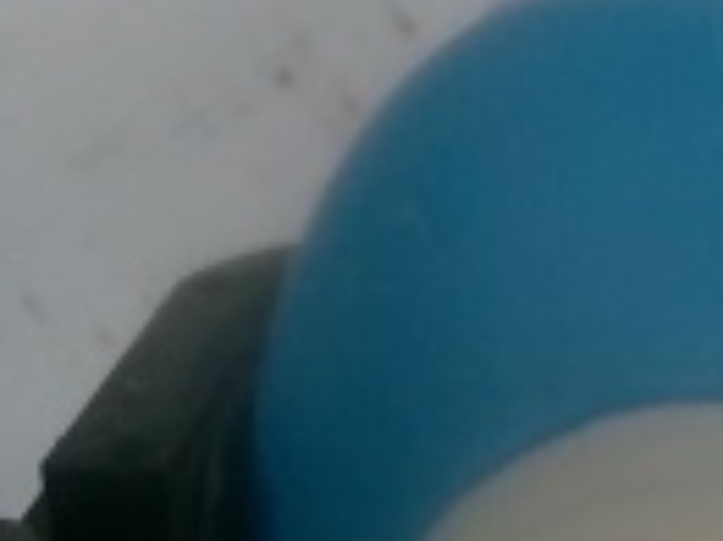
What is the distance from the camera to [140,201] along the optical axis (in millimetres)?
305

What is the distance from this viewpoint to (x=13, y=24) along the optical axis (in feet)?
0.979

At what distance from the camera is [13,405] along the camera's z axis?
320mm

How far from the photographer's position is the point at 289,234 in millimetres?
302

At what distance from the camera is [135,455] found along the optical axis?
0.078 m

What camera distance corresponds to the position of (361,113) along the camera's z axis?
29.4 centimetres

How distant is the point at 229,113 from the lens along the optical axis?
297mm

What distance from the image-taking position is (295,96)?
295 mm

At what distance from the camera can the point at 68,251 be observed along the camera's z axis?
0.309m
